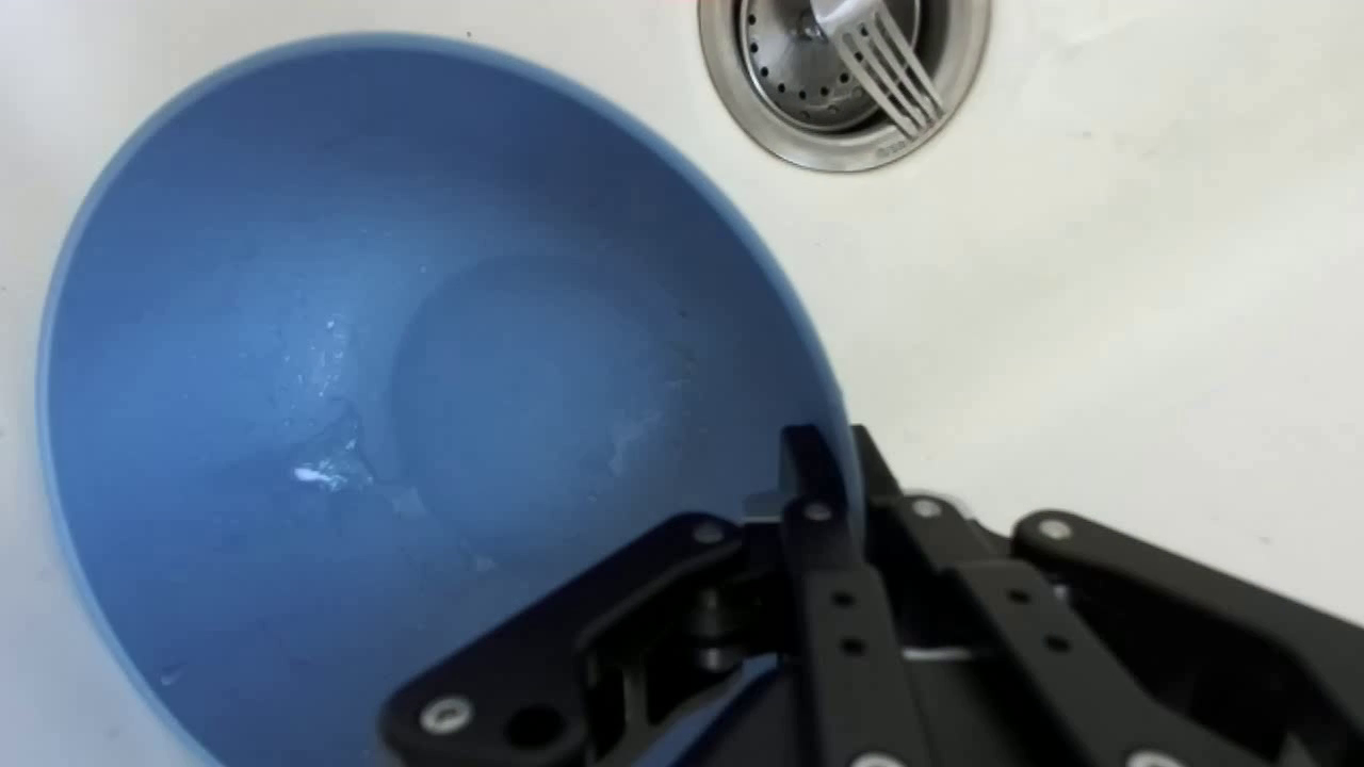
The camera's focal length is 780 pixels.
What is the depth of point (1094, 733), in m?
0.073
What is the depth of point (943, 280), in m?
0.325
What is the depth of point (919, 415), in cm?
33.6
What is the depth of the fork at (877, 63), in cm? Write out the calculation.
Actual size ≈ 2.4 cm
Edges: (857, 79), (907, 40)
Size in pixels = √((907 - 857)² + (79 - 40)²) = 63 px
Distance from the camera = focal length × actual size / size in pixels = 780 × 2.4 / 63 = 29.7 cm
